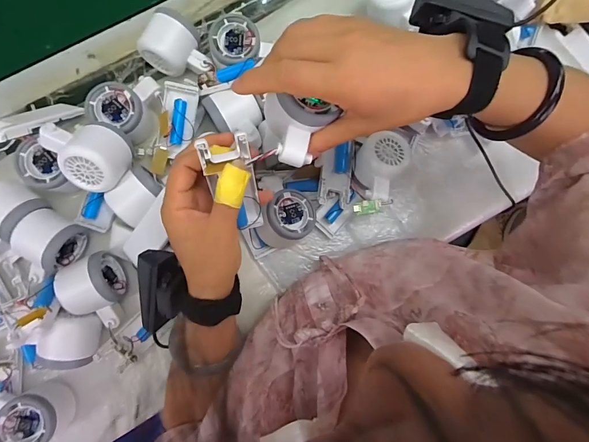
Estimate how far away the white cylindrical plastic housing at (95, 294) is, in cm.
38.2
